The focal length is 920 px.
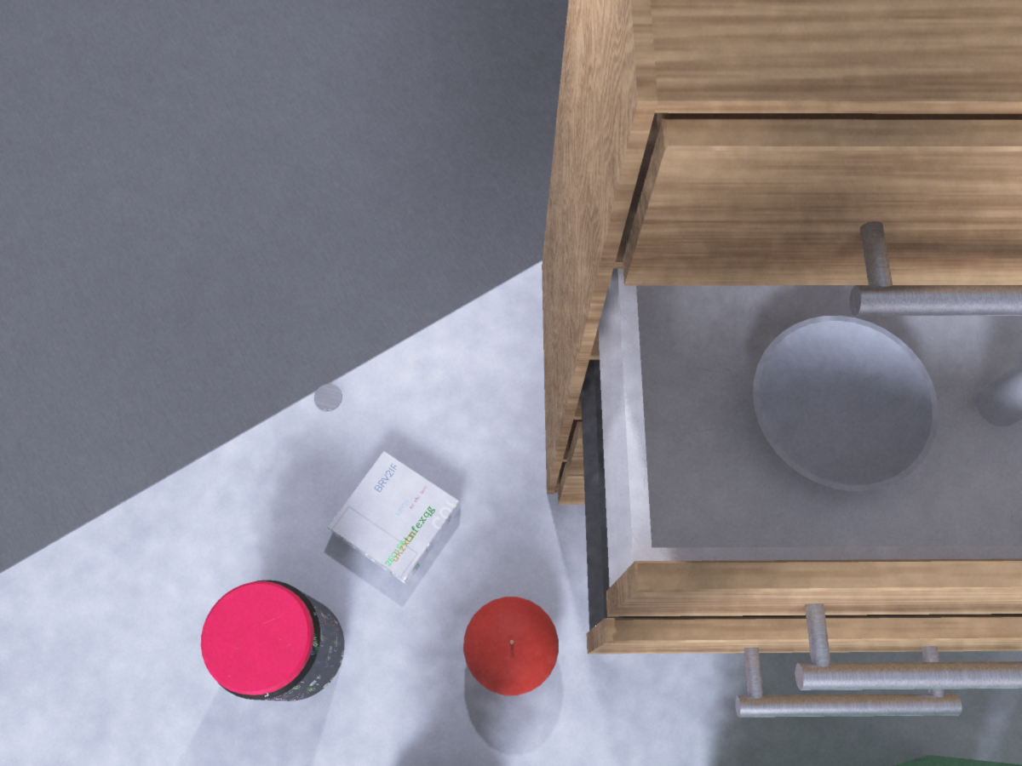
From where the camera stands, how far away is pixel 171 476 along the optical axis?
2.663ft

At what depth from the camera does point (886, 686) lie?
15.23 inches

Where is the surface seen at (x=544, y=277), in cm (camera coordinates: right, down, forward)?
(3.1, -9.6, 83.5)

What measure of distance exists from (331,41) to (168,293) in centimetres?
60.5

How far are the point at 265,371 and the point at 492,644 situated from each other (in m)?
0.992

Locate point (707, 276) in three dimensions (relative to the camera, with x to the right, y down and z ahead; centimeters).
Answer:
(8.1, -4.4, 37.7)

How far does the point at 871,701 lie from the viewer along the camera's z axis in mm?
488

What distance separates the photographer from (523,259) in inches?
65.23

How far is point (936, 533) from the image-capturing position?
46.2 centimetres

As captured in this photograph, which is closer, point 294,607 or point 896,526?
point 896,526

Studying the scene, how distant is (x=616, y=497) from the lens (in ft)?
1.403

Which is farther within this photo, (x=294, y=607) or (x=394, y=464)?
(x=394, y=464)

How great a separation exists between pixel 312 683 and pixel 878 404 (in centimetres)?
45.5

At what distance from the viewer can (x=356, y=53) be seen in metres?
1.803

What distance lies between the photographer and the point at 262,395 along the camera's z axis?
5.128ft

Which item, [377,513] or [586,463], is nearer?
[586,463]

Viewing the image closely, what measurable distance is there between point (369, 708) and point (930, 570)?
1.703 ft
